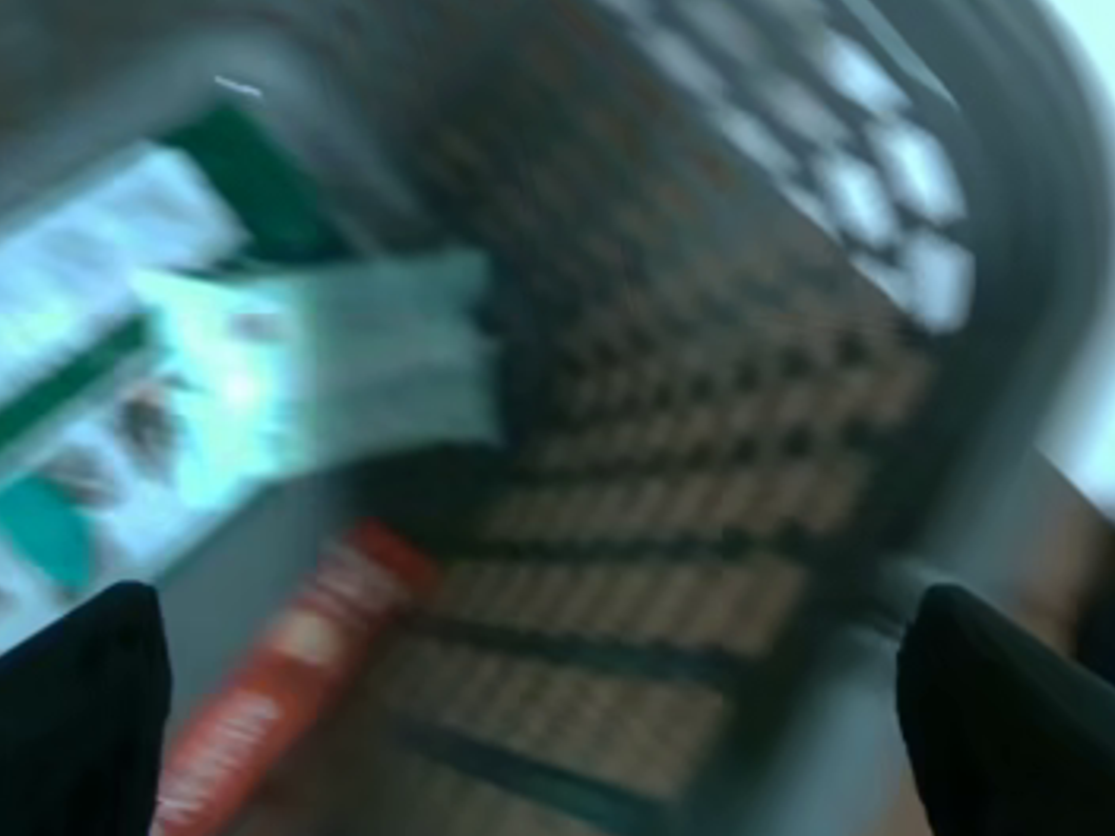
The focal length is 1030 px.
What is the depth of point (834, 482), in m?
0.253
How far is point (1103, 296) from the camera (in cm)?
24.0
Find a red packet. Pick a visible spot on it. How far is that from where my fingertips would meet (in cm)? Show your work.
Where the fingertips would meet: pixel (516, 641), depth: about 9.5 cm
Red packet: pixel (299, 669), depth: about 37.1 cm
Forward = object depth - fingertip depth = 37.1 - 9.5 = 27.6 cm
Right of the fingertips: about -8.1 cm
Down from the fingertips: about 10.8 cm
Total distance = sqrt(forward^2 + right^2 + down^2) = sqrt(27.6^2 + (-8.1)^2 + 10.8^2) = 30.7 cm
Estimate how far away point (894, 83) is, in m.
0.271
